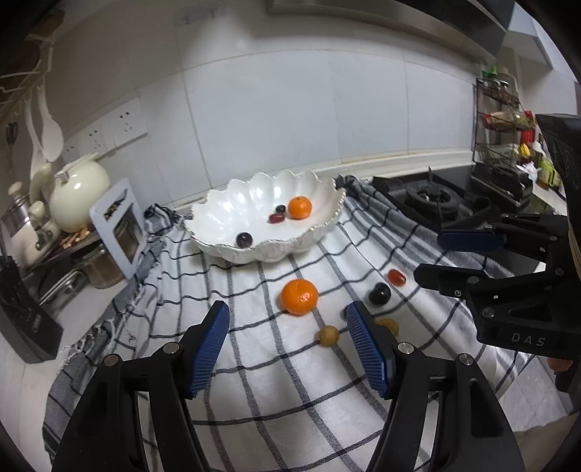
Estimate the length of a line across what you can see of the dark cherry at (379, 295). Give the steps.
Physical size ≈ 2.8 cm
Endpoints: (373, 304), (387, 285)
Apparent size = sqrt((387 - 373)^2 + (304 - 285)^2) = 24 px
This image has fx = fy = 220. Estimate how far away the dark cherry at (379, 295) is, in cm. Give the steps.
Distance = focal length * physical size / apparent size = 220 * 2.8 / 24 = 25.7 cm
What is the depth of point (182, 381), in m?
0.06
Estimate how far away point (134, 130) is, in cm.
35.5
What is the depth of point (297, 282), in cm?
26.4
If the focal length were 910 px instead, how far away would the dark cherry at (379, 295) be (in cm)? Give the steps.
Distance = focal length * physical size / apparent size = 910 * 2.8 / 24 = 106.2 cm
